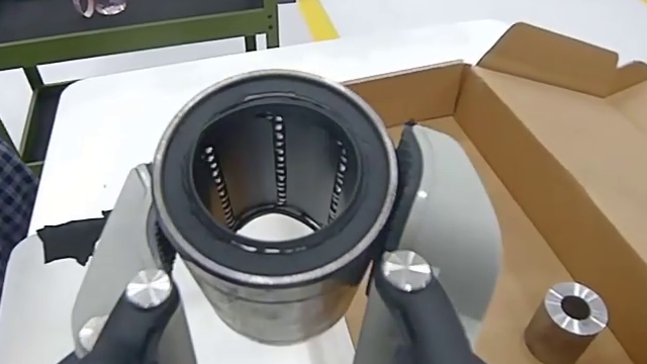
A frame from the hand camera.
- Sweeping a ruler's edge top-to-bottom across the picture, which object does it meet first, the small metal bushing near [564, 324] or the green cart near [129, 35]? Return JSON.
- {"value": "the green cart"}
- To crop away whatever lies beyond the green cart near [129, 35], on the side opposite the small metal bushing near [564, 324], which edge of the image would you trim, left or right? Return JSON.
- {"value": "left"}
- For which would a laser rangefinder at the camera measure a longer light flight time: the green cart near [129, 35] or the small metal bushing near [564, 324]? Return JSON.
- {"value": "the green cart"}
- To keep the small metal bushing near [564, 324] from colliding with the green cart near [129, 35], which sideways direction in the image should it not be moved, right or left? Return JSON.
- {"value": "left"}
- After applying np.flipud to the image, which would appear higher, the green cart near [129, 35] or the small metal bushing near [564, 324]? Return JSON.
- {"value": "the small metal bushing"}
